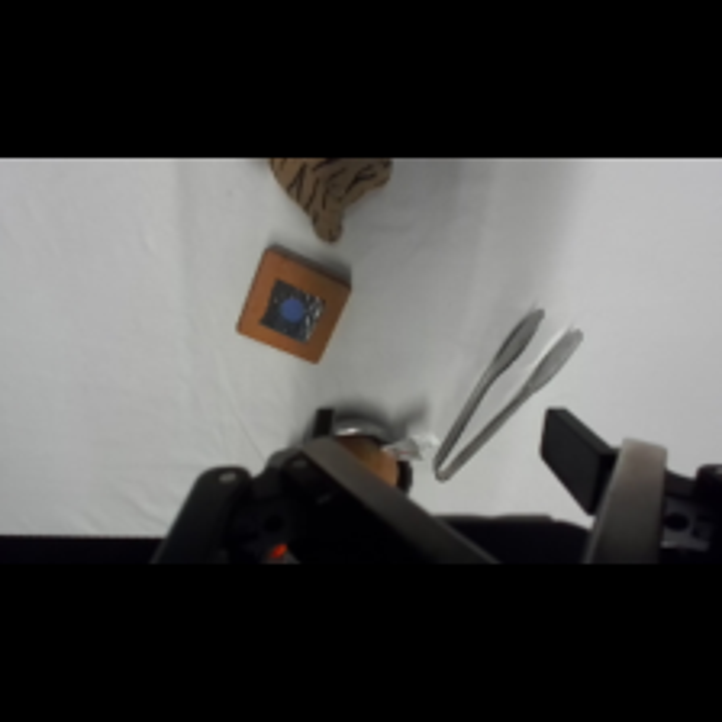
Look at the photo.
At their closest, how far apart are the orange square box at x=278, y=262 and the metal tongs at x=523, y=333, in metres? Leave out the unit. 0.186
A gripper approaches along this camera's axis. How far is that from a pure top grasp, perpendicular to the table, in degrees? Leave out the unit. 21
